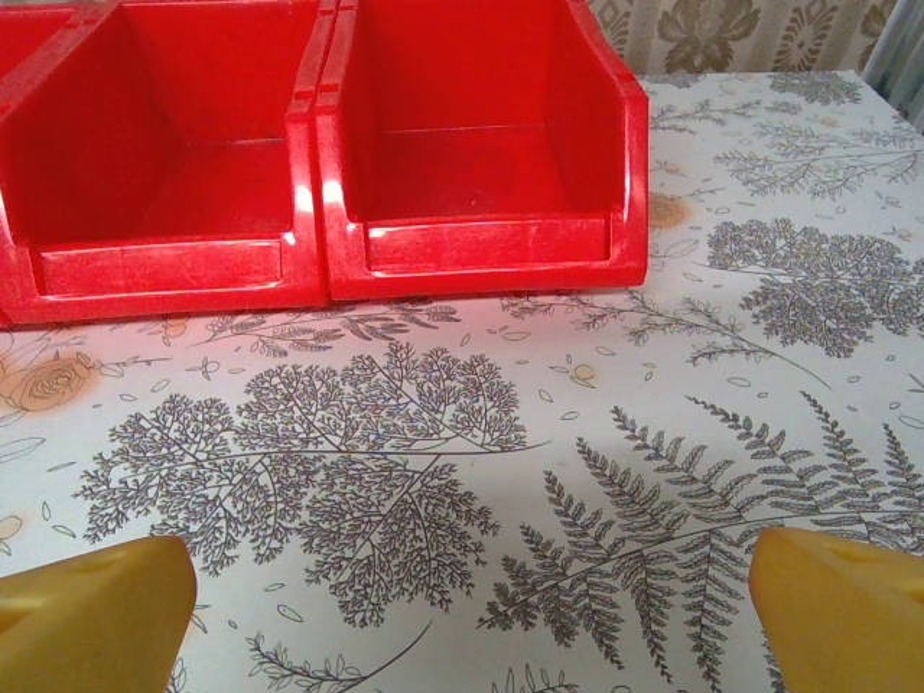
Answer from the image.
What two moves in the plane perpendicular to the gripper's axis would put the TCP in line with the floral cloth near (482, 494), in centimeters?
Go 0.5 cm to the right and 5.3 cm down.
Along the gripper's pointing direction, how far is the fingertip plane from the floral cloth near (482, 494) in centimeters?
I'd say 8.0 cm.
